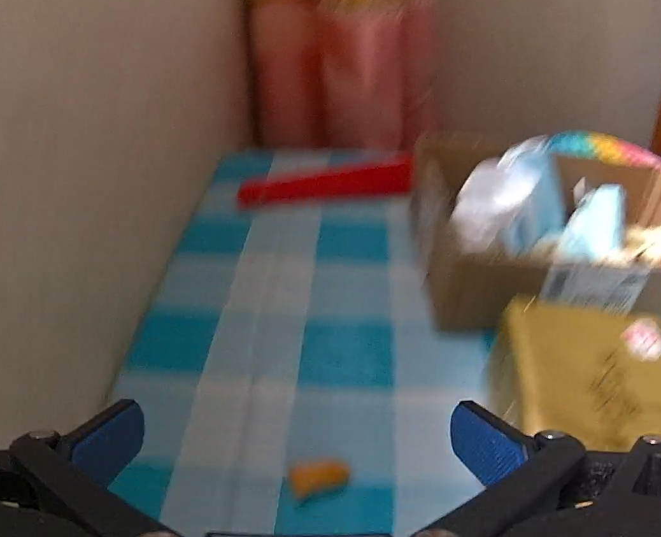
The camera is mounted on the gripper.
- camera range to the spot at <122, 318>: 10.7in
- shallower of the spot at <263, 445> and the spot at <636, 195>: the spot at <263, 445>
- the spot at <618, 294> z distance from camera: 10.2in
- the spot at <414, 318> range from camera: 11.9in
- shallower of the spot at <644, 358> and the spot at <262, 390>: the spot at <644, 358>
